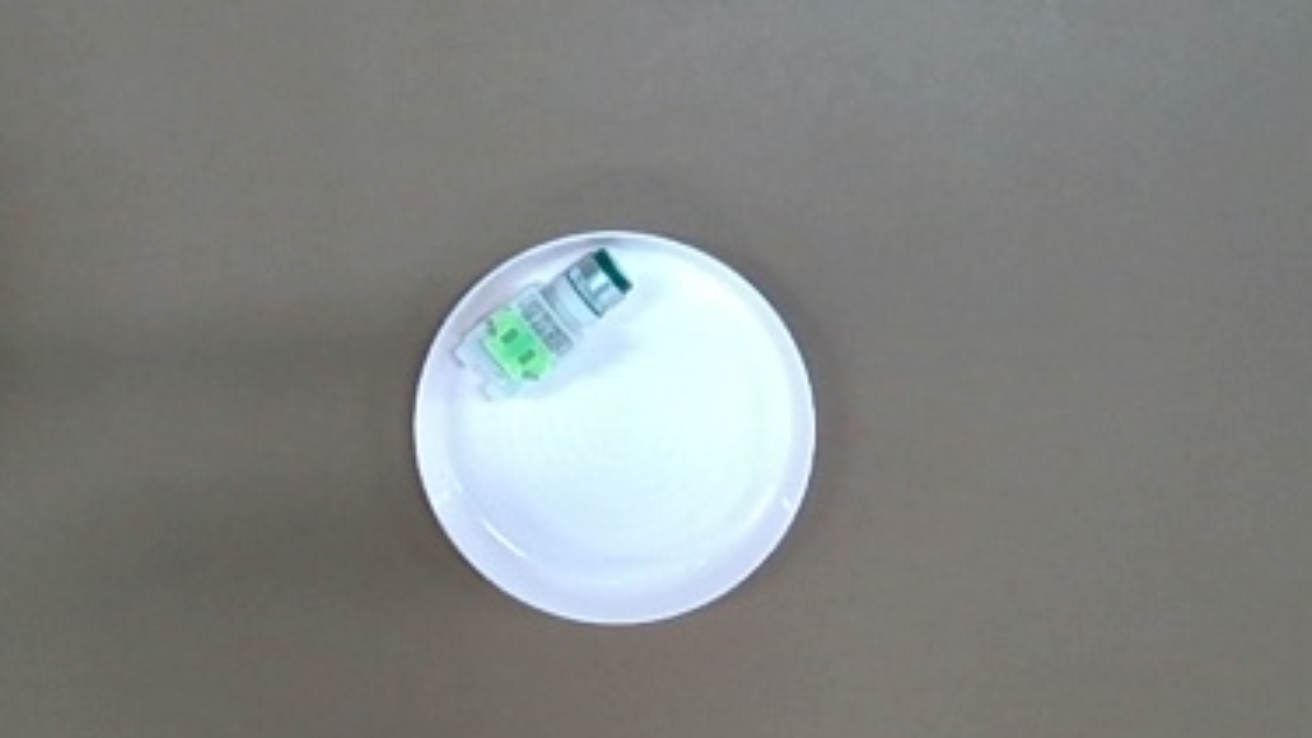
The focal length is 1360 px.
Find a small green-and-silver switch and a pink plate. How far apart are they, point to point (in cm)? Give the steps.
Small green-and-silver switch: at (547, 320), depth ≈ 60.6 cm
Pink plate: at (642, 508), depth ≈ 64.3 cm
Gap in the image plane ≈ 9.9 cm
Depth gap = 64.3 − 60.6 = 3.7 cm
Total distance = √(gap in the image plane² + depth gap²) = √(9.9² + 3.7²) = 10.6 cm
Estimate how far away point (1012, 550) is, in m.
0.64
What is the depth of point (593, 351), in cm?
63.4
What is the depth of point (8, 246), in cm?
63.9
